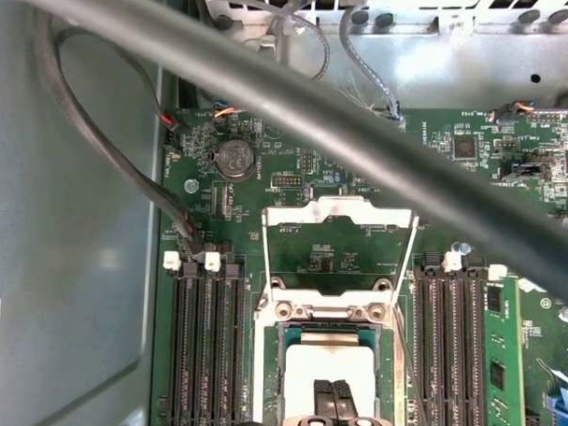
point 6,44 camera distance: 9.8 centimetres
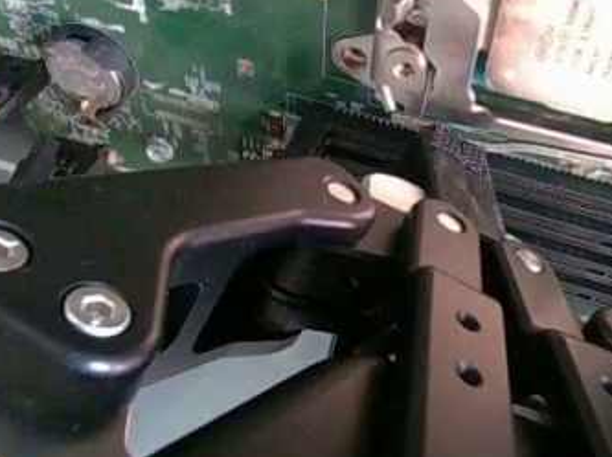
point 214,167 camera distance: 10.6 centimetres
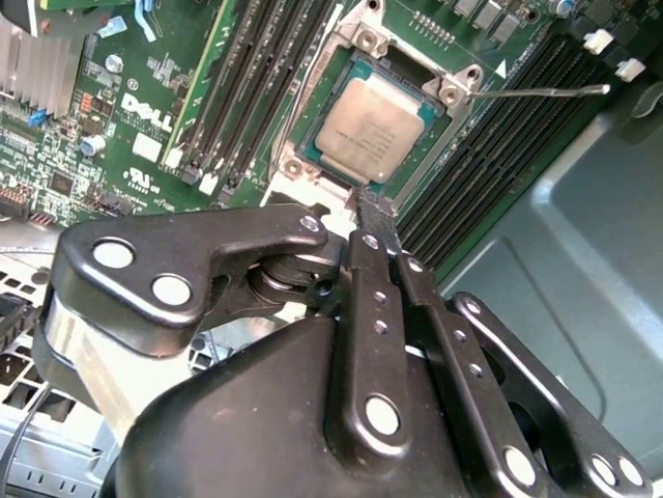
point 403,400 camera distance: 6.8 centimetres
